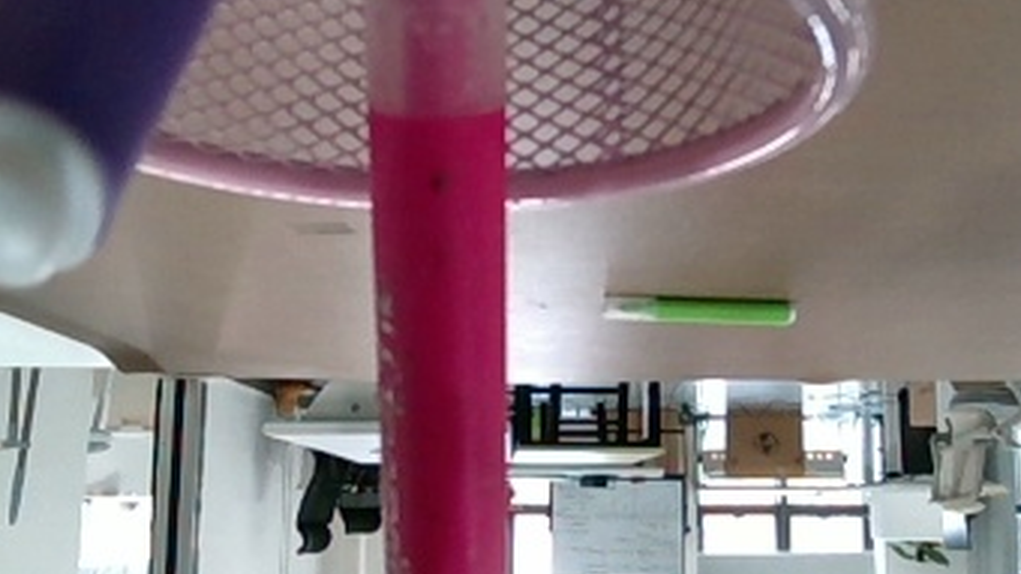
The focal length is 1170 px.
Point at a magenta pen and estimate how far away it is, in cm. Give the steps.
Pixel: (442, 386)
Opposite edges: (379, 371), (505, 367)
Size in the image = sqrt((505 - 379)^2 + (371 - 367)^2) = 126 px
Actual size ≈ 1.4 cm
Distance from the camera = focal length * actual size / size in the image = 1170 * 1.4 / 126 = 13.0 cm
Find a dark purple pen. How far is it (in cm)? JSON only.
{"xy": [103, 34], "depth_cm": 8.3}
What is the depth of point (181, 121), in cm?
13.8
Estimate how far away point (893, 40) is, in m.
0.355
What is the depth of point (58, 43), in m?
0.080
